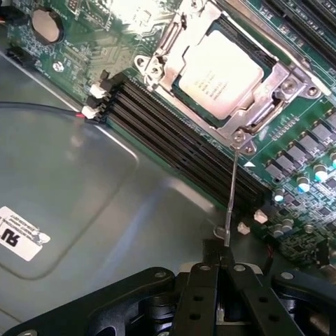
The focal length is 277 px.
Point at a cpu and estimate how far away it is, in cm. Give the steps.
Pixel: (220, 73)
Edge pixels: (189, 49), (243, 97)
Apparent size = √((243 − 189)² + (97 − 49)²) = 72 px
True size ≈ 4.3 cm
Depth = focal length × true size / apparent size = 277 × 4.3 / 72 = 16.5 cm
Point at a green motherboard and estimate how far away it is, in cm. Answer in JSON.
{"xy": [321, 98], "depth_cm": 16.3}
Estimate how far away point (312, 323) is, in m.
0.093
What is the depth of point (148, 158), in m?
0.230
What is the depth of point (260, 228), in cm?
24.0
